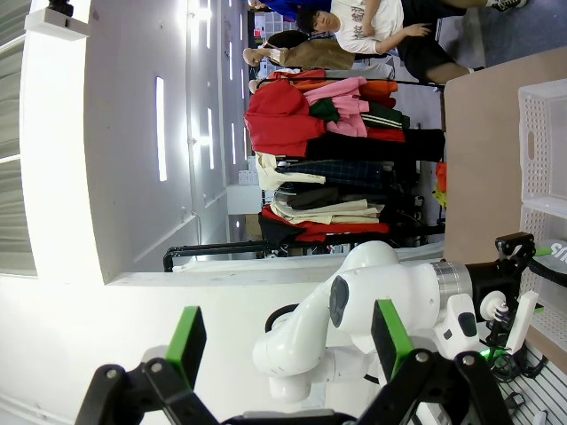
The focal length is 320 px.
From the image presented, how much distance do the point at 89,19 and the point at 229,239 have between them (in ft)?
13.62

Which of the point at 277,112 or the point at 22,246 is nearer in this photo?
the point at 277,112

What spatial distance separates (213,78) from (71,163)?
11.463 feet

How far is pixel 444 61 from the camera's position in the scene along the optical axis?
60.41 inches

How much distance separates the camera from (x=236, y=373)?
6.347 ft

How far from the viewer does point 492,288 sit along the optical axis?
338 mm

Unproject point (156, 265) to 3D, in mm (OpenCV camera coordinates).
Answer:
(-1139, 475, 2716)

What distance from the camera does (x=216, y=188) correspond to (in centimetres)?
480.3

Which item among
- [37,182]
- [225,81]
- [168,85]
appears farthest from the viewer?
[225,81]

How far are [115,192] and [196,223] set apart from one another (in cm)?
176.3

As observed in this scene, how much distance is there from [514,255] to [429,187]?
2667mm

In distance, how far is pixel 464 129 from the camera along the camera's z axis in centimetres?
76.8

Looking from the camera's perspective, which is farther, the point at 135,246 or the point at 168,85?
the point at 168,85

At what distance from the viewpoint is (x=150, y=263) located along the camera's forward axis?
260.4 cm

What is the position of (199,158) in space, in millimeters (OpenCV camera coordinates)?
(-1086, -699, 4023)

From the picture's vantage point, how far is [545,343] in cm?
45.2

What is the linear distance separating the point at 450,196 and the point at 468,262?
0.21 metres

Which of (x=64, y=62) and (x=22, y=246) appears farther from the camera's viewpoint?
(x=22, y=246)

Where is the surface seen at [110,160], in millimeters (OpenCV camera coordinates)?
(-1217, -371, 2025)

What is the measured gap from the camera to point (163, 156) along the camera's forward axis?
2.96m

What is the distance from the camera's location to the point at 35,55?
1.52m

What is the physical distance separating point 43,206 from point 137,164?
0.87 m

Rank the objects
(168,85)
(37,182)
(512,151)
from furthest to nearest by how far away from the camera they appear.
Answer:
1. (168,85)
2. (37,182)
3. (512,151)
